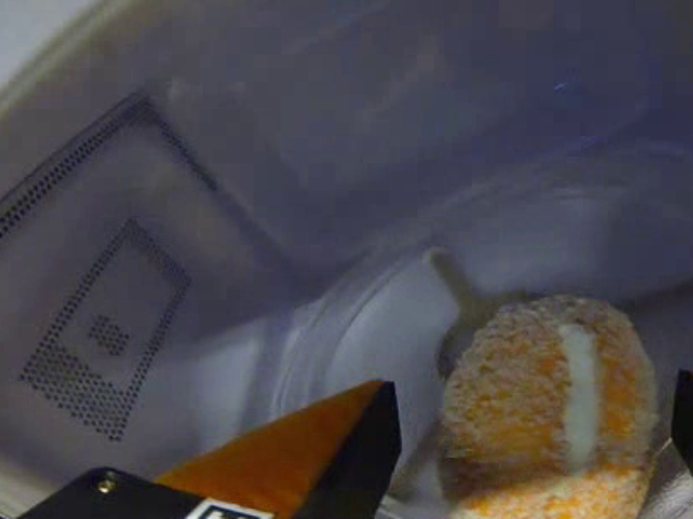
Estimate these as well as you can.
Query: Compute the depth of the bun at [547, 436] in camera coordinates.
Result: 0.121 m
Query: Which sits in front relative to the camera, point [511, 230] or point [293, 256]?
Result: point [511, 230]
Query: How far is point [673, 479] from me, looking through this camera?
Result: 0.128 m
Query: Estimate how far from the lens point [372, 283] is.
Result: 0.280 m
